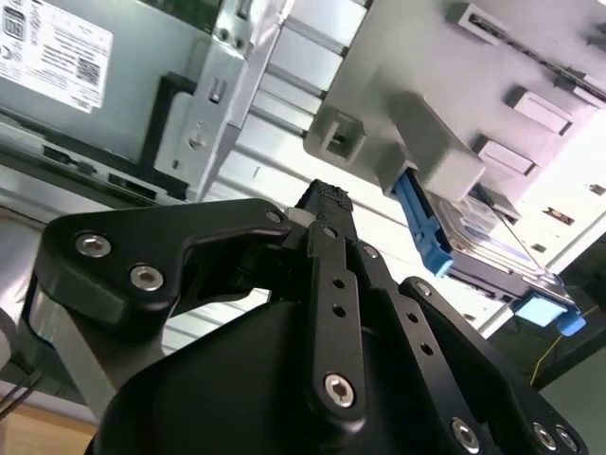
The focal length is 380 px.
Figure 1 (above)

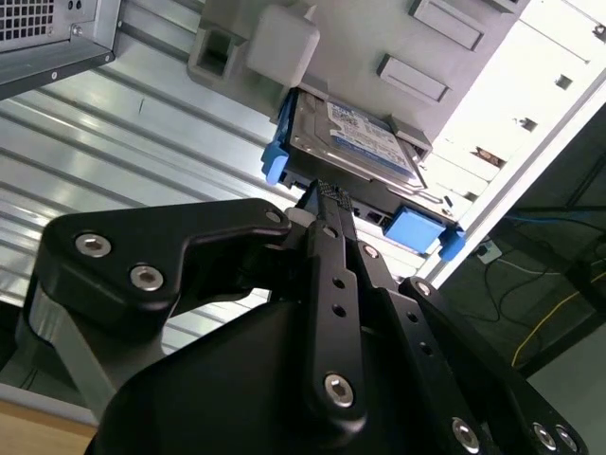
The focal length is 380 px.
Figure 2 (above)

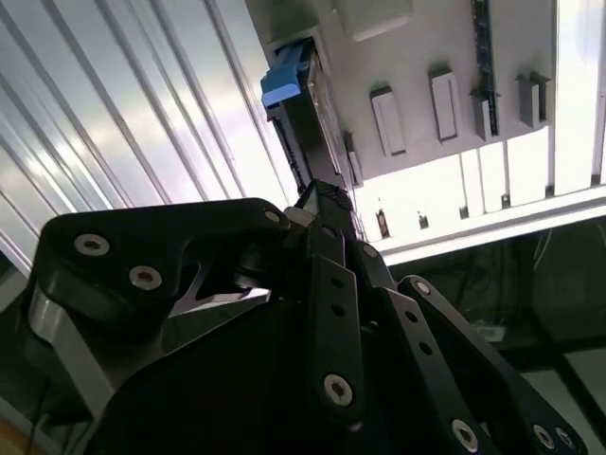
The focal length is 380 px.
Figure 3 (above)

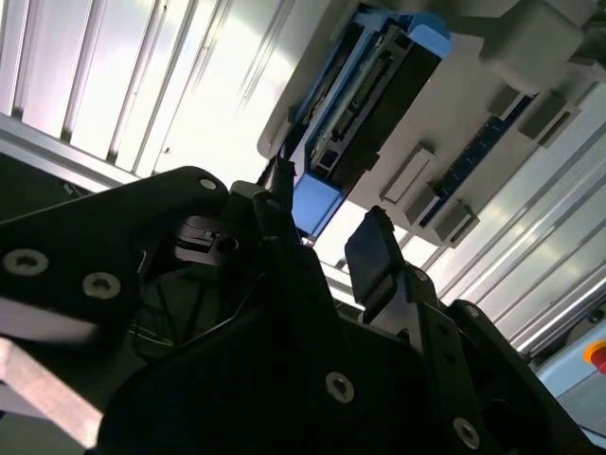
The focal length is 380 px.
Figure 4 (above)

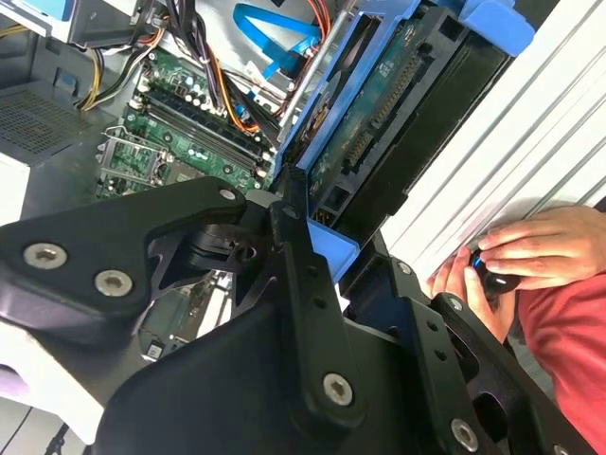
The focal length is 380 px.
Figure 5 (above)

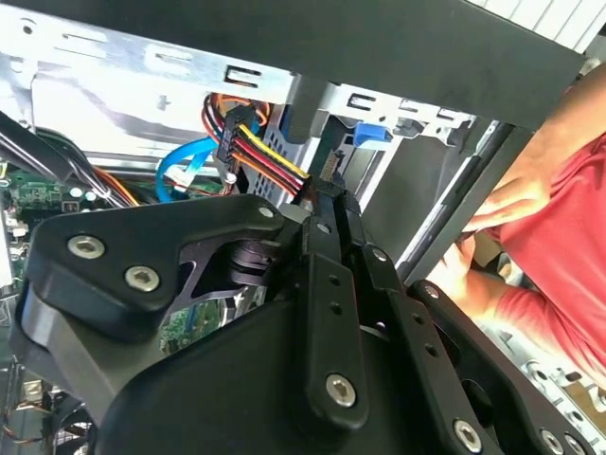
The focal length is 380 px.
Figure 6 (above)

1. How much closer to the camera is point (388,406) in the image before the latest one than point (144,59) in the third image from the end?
0.218 m
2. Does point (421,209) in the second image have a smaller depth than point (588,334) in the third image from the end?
yep
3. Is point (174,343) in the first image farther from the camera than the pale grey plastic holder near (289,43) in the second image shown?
yep
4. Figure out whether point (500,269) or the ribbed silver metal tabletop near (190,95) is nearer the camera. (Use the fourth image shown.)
the ribbed silver metal tabletop near (190,95)
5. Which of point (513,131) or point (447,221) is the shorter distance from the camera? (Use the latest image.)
point (513,131)
